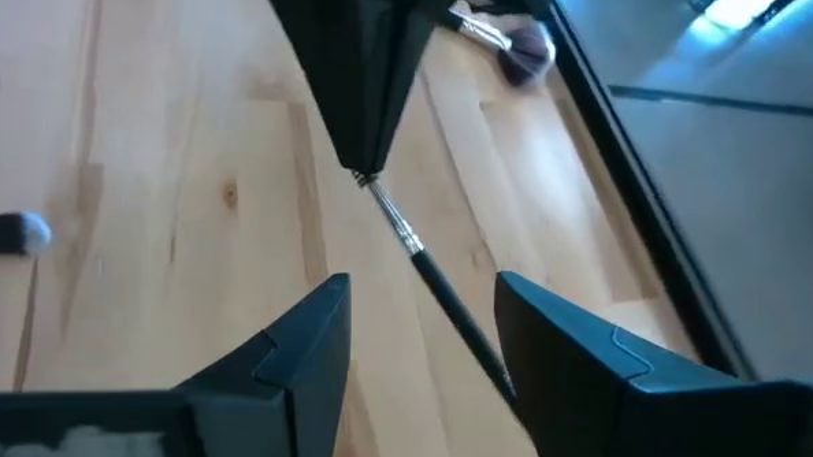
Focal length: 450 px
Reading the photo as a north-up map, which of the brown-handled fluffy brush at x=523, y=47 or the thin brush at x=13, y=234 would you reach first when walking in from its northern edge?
The brown-handled fluffy brush

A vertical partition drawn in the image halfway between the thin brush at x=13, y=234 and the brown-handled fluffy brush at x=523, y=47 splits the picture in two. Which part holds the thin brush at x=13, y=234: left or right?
Left

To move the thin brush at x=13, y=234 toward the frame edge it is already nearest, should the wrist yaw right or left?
Right

